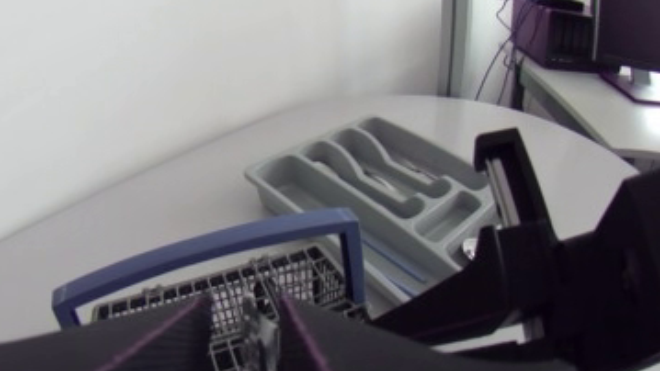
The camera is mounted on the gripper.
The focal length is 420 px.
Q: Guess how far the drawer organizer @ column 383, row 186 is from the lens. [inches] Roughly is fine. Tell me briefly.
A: Looks like 25 inches.
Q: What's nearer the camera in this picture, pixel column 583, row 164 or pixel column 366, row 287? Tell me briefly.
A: Pixel column 366, row 287, I think.
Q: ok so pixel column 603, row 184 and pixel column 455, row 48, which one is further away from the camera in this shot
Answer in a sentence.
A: Pixel column 455, row 48, it's more distant.
